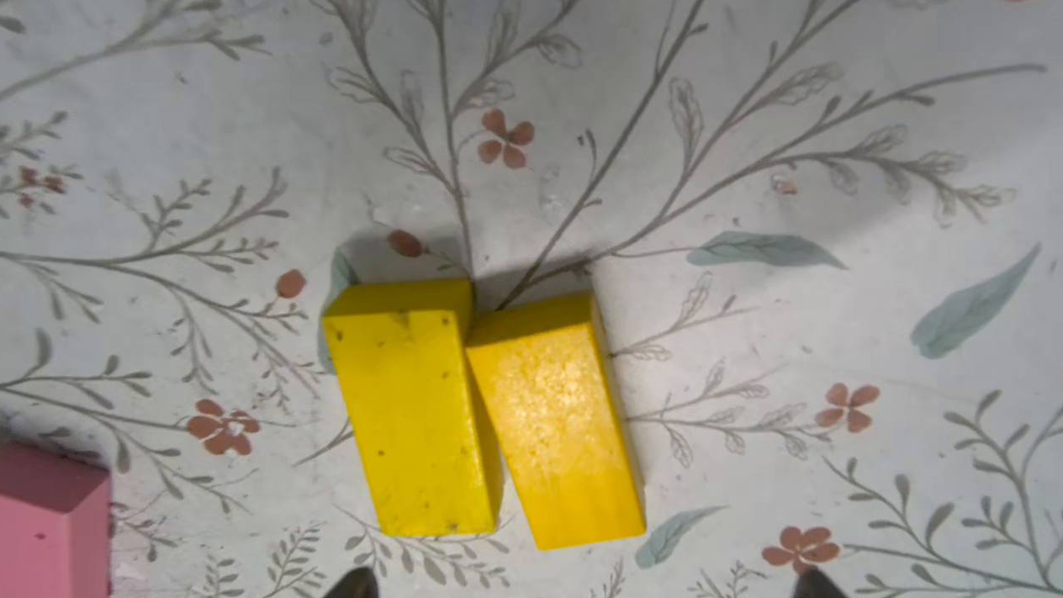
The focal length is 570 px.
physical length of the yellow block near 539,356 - 0.060 m
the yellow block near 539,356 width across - 0.029 m
